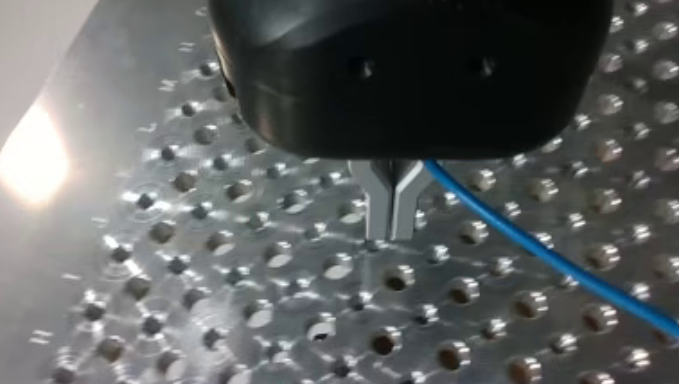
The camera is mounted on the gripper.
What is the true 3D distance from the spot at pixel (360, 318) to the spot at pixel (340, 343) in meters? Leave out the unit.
0.010
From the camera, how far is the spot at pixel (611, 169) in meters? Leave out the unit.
0.186
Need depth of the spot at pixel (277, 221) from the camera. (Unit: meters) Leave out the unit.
0.185
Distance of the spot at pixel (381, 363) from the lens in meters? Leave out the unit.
0.160
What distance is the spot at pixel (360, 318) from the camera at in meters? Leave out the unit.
0.167
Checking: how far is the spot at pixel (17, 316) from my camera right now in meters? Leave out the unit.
0.175
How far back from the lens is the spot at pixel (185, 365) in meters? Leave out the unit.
0.164
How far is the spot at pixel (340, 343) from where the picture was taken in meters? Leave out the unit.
0.164
